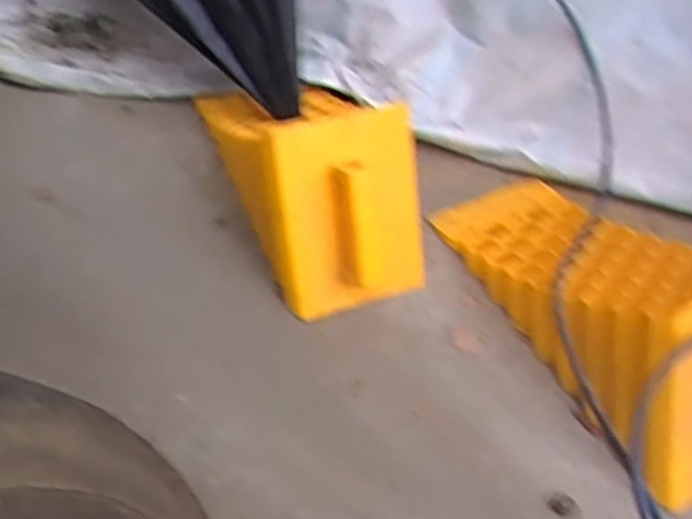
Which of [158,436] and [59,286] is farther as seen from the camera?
[59,286]

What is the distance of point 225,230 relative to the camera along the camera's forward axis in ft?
3.287

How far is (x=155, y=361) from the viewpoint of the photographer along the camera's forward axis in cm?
86.3

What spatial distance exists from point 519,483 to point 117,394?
47.4cm

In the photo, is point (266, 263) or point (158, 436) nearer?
point (158, 436)

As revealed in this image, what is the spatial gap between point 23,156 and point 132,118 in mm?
173

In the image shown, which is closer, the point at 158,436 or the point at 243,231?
the point at 158,436

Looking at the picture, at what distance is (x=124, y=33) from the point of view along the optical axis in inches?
50.21

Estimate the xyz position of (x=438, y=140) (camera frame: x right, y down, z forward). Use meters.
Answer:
(0.140, -0.183, 1.144)

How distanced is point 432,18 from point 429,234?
0.376m

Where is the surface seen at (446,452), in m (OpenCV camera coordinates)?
(0.115, 0.224, 0.867)

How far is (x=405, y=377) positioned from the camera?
0.910 metres

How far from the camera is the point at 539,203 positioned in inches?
43.11

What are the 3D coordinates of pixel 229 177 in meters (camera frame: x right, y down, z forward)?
(-0.170, -0.119, 1.059)

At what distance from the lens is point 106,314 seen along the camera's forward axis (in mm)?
917

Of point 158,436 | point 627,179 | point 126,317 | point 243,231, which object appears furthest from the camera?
point 627,179

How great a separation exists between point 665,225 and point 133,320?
2.514ft

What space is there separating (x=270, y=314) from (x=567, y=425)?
37.7cm

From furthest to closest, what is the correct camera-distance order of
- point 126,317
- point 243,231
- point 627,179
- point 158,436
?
1. point 627,179
2. point 243,231
3. point 126,317
4. point 158,436

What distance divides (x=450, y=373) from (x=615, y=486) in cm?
21.6

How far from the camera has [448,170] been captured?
1.160 m

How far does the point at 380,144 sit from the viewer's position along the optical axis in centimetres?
90.2

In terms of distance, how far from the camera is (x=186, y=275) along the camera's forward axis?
3.099ft
